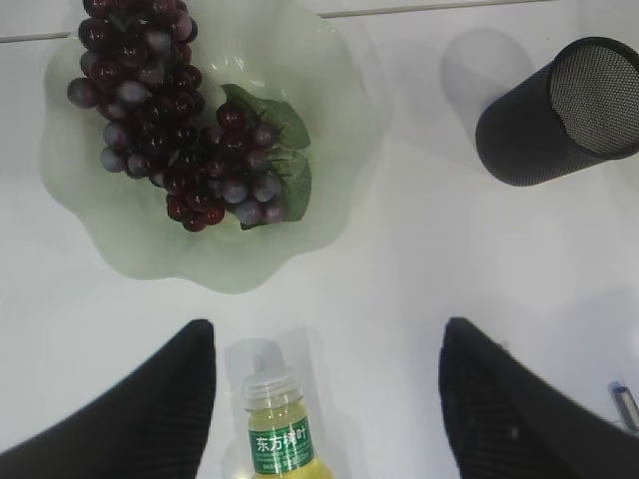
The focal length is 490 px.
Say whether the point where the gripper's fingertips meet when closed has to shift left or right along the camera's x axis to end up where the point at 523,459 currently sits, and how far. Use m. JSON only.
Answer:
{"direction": "right", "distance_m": 0.029}

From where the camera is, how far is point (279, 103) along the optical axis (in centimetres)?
32.3

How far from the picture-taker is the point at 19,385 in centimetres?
34.1

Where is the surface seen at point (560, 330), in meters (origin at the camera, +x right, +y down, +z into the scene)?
(0.199, 0.088, 0.408)

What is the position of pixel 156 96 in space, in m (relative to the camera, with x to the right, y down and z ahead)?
(-0.104, -0.081, 0.314)

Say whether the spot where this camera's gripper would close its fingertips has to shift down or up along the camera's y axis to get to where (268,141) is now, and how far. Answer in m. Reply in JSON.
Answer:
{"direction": "up", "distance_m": 0.088}

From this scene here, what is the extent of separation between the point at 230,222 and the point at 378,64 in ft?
0.593

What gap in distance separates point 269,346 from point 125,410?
298 millimetres

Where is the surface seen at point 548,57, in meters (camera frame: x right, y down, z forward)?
(0.201, -0.146, 0.435)

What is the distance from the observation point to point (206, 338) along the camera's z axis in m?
0.107

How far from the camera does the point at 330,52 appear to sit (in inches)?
13.96

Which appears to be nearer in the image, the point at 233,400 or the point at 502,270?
the point at 233,400

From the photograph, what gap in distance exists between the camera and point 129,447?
0.070 m

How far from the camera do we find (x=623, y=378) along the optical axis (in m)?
0.412

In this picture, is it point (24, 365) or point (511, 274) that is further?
point (511, 274)

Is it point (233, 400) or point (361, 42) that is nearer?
point (233, 400)

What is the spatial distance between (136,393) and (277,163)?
287mm

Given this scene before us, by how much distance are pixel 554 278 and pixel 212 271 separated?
0.281m

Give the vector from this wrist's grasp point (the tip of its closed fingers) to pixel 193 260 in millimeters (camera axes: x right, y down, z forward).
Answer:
(-88, -7, 213)

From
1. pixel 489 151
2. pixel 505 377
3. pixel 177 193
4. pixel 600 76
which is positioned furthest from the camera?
pixel 489 151

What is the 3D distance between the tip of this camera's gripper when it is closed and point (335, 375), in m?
0.268

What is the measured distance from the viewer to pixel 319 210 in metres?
0.357

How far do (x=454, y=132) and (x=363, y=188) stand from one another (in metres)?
0.093

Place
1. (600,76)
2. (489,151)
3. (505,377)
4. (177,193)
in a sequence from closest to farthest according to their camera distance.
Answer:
1. (505,377)
2. (177,193)
3. (600,76)
4. (489,151)

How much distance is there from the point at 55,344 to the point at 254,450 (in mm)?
158

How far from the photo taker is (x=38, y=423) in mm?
340

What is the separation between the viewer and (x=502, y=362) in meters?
0.095
